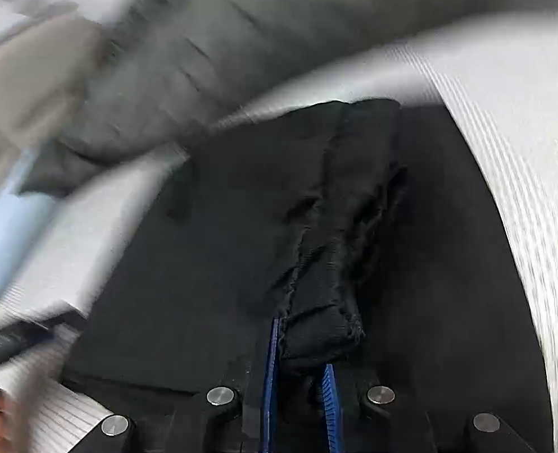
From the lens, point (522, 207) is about 19.9 centimeters away.
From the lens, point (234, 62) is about 53.3 centimeters away.
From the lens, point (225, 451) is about 6.5 centimeters away.
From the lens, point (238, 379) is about 9.3 centimeters away.
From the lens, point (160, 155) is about 62.3 centimeters away.
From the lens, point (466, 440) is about 6.0 centimeters away.
